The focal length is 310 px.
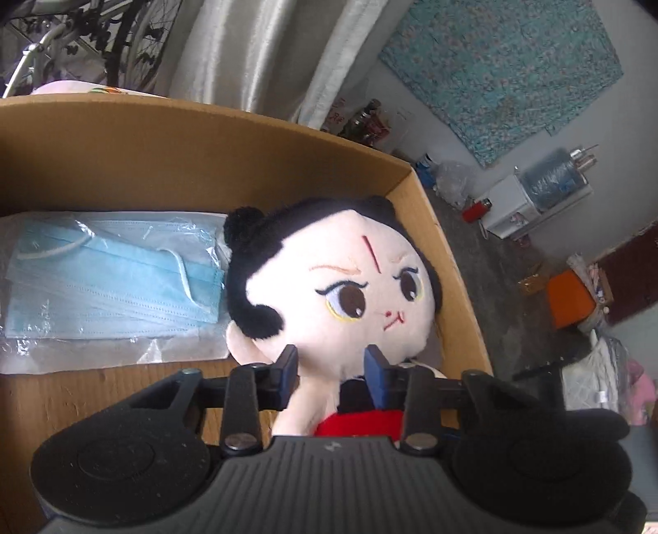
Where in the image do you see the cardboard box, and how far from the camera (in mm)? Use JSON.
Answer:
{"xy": [173, 152], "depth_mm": 172}

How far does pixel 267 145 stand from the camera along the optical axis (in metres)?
0.193

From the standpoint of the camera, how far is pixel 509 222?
5.091 feet

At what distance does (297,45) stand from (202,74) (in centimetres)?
25.0

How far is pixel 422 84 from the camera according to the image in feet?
3.724

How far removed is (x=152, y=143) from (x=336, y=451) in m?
0.197

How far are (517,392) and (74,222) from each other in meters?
0.277

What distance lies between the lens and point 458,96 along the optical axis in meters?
1.142

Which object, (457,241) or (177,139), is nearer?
(177,139)

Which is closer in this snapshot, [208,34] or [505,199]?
[208,34]

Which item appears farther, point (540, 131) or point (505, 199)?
point (505, 199)

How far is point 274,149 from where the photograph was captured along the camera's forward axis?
0.199m

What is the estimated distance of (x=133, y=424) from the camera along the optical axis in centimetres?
5.4

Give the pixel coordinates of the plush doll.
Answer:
(350, 283)

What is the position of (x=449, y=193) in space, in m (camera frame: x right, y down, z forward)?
(0.624, -0.427, 1.482)

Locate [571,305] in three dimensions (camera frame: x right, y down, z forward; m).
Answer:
(1.706, 0.216, 1.660)

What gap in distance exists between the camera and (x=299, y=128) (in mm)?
192

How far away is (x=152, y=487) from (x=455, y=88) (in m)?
1.518

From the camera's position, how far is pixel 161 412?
0.061 m
